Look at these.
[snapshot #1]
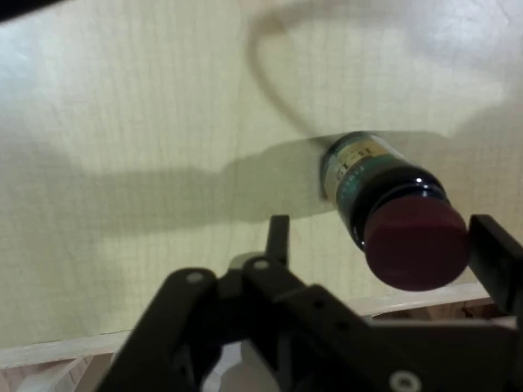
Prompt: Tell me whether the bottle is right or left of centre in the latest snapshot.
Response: right

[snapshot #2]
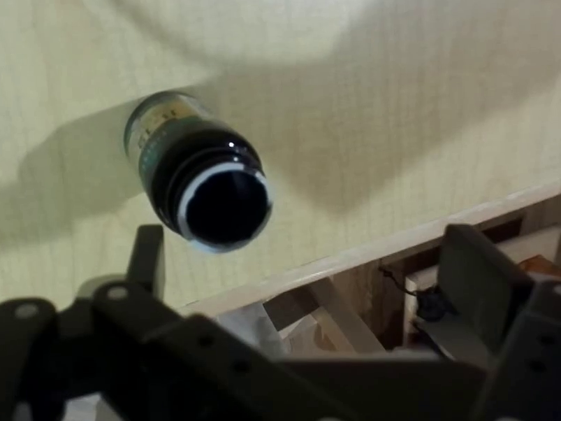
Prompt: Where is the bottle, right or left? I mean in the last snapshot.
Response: left

